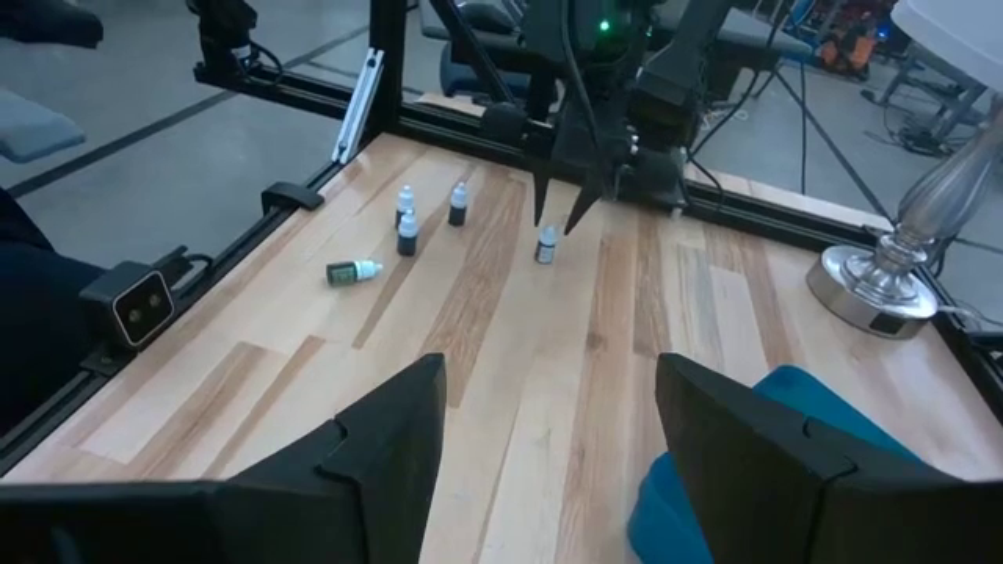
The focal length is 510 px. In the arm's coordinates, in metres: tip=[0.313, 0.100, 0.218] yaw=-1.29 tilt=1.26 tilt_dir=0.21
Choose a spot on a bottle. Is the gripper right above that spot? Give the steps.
Bottle: at (347, 273)
Spot straight below the gripper: below the picture
Gap right in the picture ≈ -0.104 m
Gap up in the picture ≈ 0.284 m
Picture right, in the arm's axes = (cos(yaw), sin(yaw)) = (cos(-1.29), sin(-1.29)) = (0.277, -0.961)
Picture up, in the arm's axes = (-sin(yaw), cos(yaw)) = (0.961, 0.277)
Move = gap right × picture right + gap up × picture up = -0.104 × (0.277, -0.961) + 0.284 × (0.961, 0.277) = (0.244, 0.179) m
Goal = tip + move = (0.313, 0.100) + (0.244, 0.179) = (0.557, 0.279) m
Length of the move = √(0.244² + 0.179²) = 0.303 m
Lined up (within 0.02 m)? 0.303 ≥ 0.02, so no
